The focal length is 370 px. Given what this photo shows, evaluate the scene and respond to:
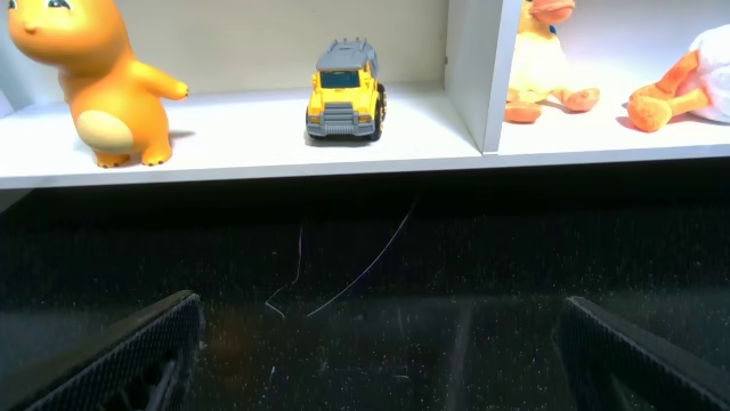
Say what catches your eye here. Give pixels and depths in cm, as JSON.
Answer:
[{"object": "yellow truck", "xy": [345, 89], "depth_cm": 31.0}]

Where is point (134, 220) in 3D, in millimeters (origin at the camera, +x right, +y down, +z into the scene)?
(-256, 16, 421)

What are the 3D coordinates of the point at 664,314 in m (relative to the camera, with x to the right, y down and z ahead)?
(0.230, 0.081, 0.274)

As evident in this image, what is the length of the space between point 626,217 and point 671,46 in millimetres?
212

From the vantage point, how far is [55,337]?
28.9 centimetres

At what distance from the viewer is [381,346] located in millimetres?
266

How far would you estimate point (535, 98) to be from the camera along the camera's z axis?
36.7 cm

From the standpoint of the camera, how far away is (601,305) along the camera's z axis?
28.3 cm

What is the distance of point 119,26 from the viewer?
26.4 centimetres

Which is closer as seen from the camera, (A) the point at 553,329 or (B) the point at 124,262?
(A) the point at 553,329

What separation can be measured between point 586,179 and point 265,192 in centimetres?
39.0

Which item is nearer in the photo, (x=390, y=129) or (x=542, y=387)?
(x=542, y=387)

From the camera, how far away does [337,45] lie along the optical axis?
331 mm

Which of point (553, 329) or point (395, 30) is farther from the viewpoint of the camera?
point (395, 30)

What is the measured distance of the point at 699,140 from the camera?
292mm

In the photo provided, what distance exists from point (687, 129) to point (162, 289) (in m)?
0.47

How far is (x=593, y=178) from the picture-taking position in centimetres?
44.0

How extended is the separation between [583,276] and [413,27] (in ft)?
1.01
